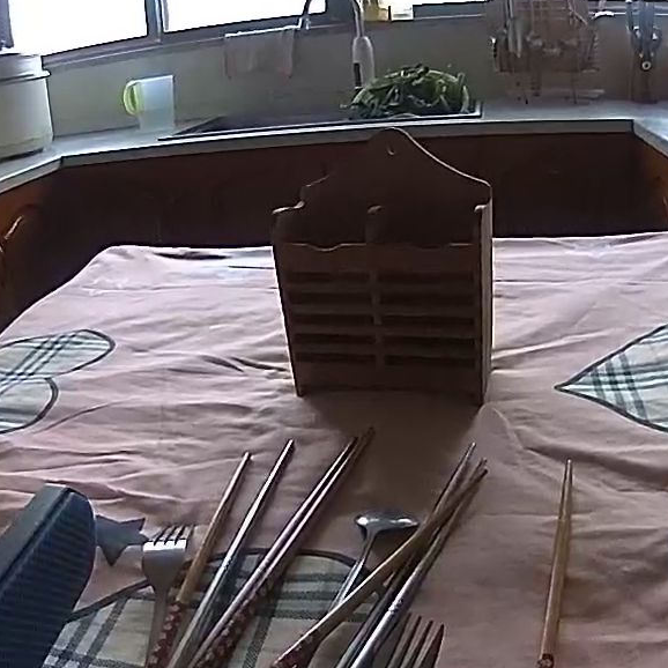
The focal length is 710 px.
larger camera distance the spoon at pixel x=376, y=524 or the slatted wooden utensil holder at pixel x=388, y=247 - The slatted wooden utensil holder
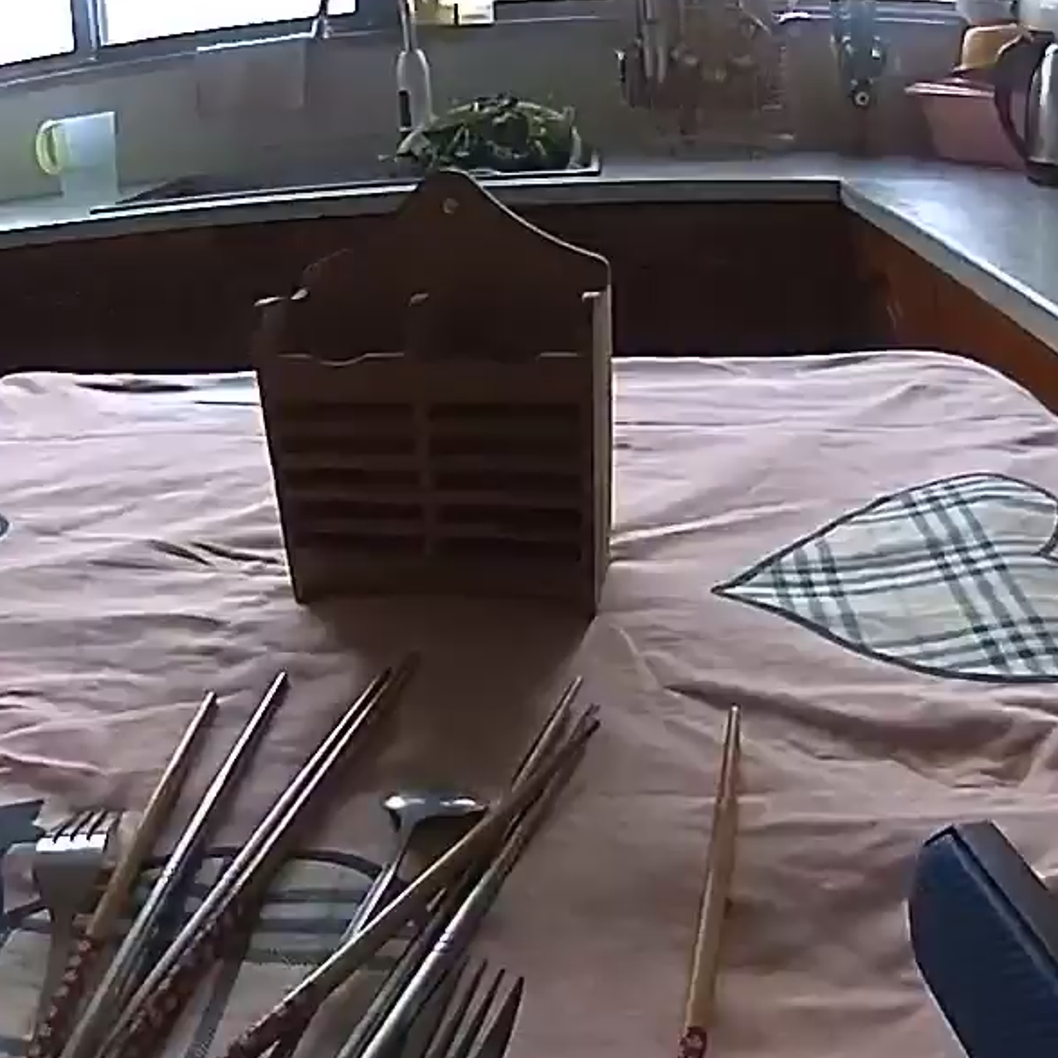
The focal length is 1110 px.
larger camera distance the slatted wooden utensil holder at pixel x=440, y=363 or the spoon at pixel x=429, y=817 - The slatted wooden utensil holder
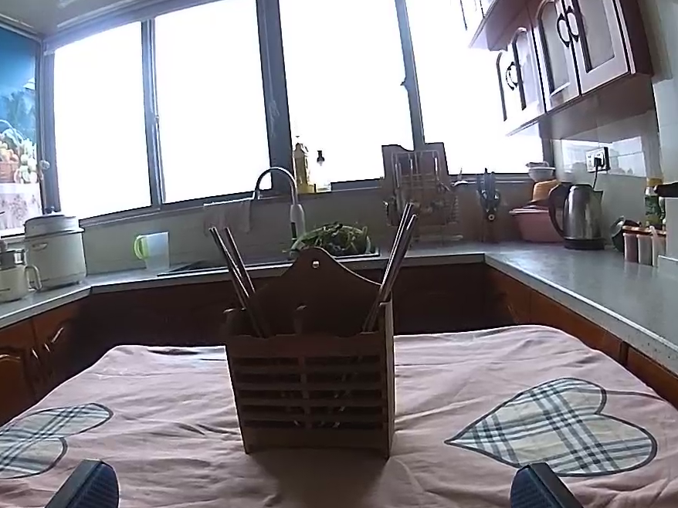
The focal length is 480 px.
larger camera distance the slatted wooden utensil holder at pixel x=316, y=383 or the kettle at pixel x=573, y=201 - The kettle
